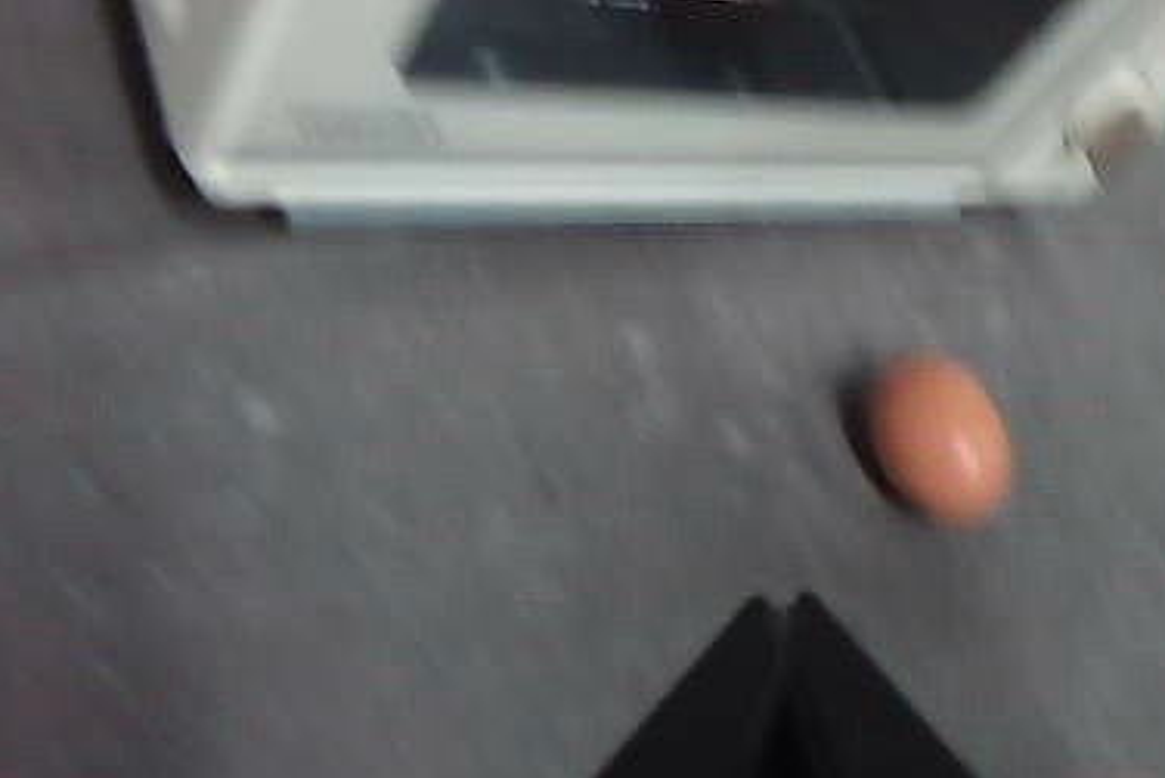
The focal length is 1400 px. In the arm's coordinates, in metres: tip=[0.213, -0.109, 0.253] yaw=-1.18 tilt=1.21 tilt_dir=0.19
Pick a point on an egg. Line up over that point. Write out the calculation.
Egg: pixel (937, 435)
Where the gripper would land: below the picture
Error right in the picture ~ 0.159 m
Error up in the picture ~ 0.235 m
Picture right, in the arm's axes = (cos(yaw), sin(yaw)) = (cos(-1.18), sin(-1.18)) = (0.381, -0.925)
Picture up, in the arm's axes = (-sin(yaw), cos(yaw)) = (0.925, 0.381)
Move = error right * picture right + error up * picture up = 0.159 * (0.381, -0.925) + 0.235 * (0.925, 0.381) = (0.278, -0.058) m
Target = tip + move = (0.213, -0.109) + (0.278, -0.058) = (0.491, -0.167) m
Distance to move = sqrt(0.278**2 + (-0.058)**2) = 0.284 m
Lined up to begin with (within 0.02 m)? 0.284 >= 0.02, so no
